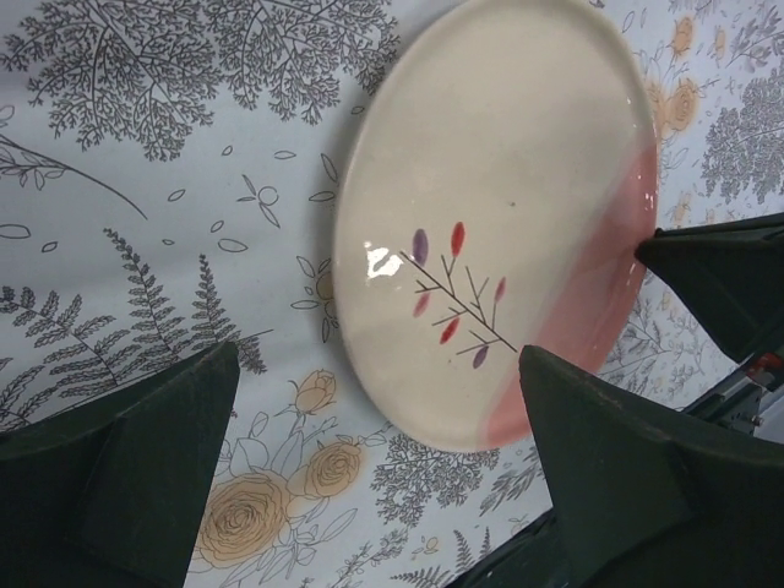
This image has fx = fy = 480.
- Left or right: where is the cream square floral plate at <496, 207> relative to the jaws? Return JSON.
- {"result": "right"}
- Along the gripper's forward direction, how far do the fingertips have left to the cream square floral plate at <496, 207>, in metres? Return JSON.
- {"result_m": 0.096}
